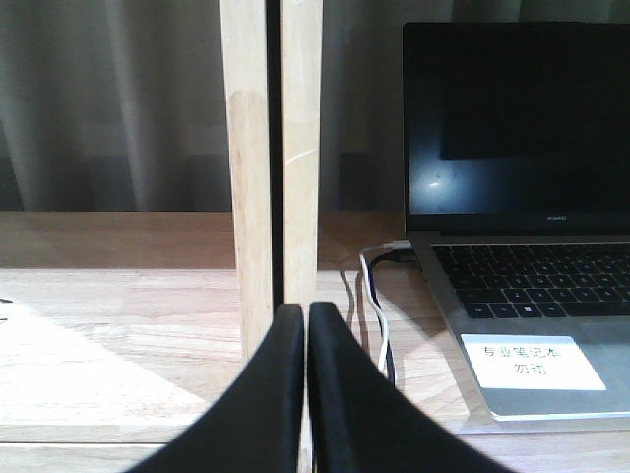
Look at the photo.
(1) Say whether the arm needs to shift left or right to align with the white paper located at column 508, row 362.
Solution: Right
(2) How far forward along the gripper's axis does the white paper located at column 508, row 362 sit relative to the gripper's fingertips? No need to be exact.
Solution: 15 centimetres
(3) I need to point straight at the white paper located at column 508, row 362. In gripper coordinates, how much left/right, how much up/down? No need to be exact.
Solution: Right: 14 centimetres, then down: 13 centimetres
